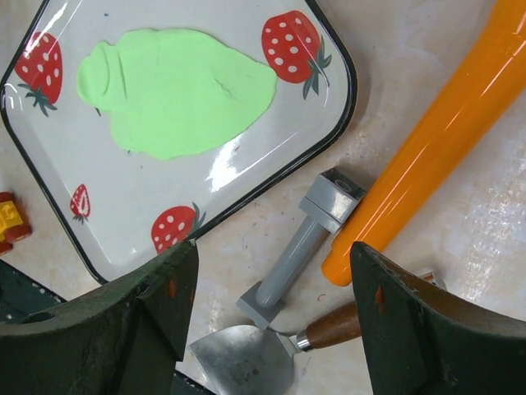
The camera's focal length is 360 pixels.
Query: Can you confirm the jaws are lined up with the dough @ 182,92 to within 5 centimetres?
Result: No.
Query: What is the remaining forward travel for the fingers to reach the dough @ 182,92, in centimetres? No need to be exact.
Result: 18 centimetres.
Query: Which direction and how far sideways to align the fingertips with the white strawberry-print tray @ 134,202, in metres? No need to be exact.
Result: Left by 0.14 metres.
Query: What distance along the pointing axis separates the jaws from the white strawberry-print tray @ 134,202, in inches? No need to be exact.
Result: 6 inches.
